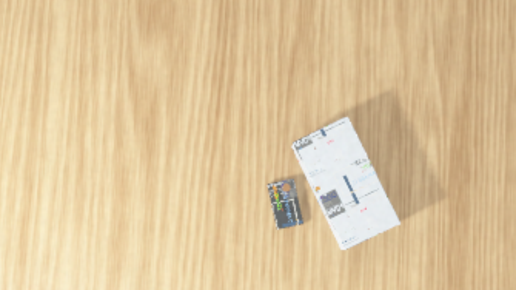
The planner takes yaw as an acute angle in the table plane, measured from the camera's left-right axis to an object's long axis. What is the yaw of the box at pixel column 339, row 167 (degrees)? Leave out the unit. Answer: 65
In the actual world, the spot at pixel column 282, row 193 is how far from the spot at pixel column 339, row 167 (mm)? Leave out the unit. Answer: 93
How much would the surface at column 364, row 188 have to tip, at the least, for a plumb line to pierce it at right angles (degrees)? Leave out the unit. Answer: 0
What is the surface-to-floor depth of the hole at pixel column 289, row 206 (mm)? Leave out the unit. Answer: 6
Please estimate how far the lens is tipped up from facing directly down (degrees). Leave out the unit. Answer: 9
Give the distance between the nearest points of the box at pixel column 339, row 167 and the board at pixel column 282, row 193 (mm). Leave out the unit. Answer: 18
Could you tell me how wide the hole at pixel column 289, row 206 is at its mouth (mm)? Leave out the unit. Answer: 19
